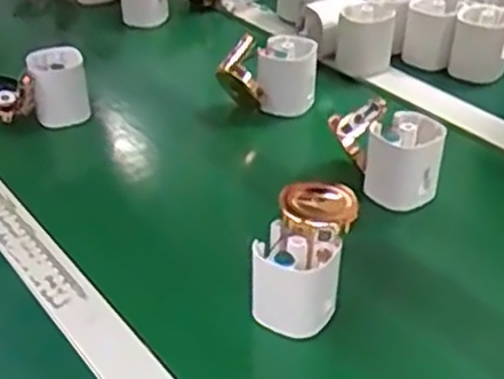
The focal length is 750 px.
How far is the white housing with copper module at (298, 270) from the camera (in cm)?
53.4
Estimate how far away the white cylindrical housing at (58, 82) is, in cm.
78.0
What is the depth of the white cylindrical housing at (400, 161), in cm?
63.9
